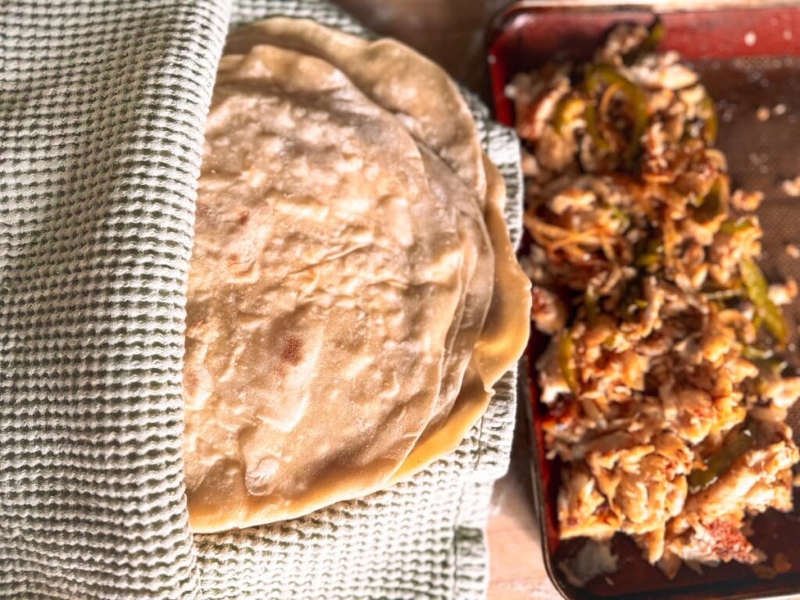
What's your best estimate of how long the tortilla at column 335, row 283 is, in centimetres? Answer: about 18.6 centimeters
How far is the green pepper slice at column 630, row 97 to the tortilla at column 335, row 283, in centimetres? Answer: about 18.7 centimeters
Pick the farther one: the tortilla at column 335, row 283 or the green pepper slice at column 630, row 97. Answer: the green pepper slice
